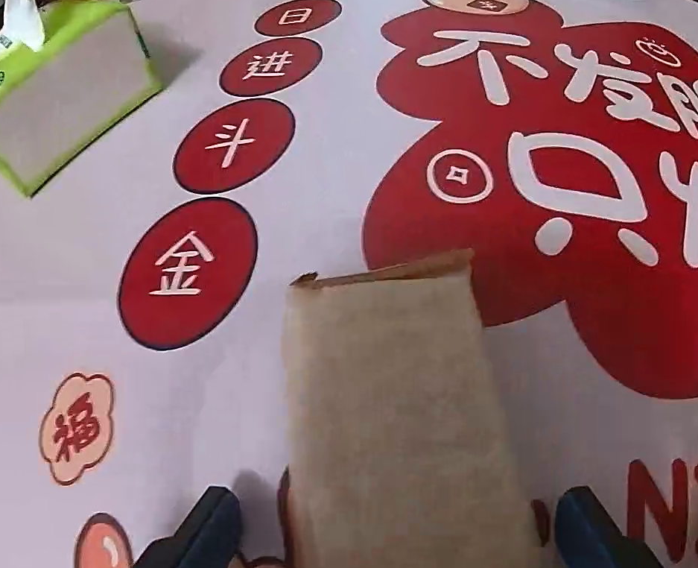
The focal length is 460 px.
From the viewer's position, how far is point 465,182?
0.548 ft

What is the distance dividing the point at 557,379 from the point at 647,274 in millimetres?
58

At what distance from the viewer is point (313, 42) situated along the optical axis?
0.239m

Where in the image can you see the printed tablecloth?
[22, 344]

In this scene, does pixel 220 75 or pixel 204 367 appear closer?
pixel 204 367

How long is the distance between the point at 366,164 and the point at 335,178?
0.014 m

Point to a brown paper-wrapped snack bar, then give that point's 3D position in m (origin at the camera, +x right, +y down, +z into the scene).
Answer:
[411, 464], at (0.015, 0.043, 0.102)

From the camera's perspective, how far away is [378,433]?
10.7 cm

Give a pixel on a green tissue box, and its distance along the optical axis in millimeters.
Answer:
(52,90), 177 millimeters

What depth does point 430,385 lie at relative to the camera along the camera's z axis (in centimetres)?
11.3

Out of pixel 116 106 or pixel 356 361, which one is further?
pixel 116 106

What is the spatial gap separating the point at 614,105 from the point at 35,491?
0.301 m

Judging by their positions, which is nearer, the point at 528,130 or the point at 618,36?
the point at 528,130

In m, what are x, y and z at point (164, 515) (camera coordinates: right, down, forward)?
(-0.056, 0.064, 0.114)

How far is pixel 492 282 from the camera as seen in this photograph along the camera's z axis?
5.62 inches

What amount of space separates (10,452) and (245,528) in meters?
0.102

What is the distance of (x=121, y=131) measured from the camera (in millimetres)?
217

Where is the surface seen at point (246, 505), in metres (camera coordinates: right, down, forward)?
(-0.030, 0.060, 0.114)

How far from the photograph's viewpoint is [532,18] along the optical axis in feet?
0.815

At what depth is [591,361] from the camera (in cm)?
12.5
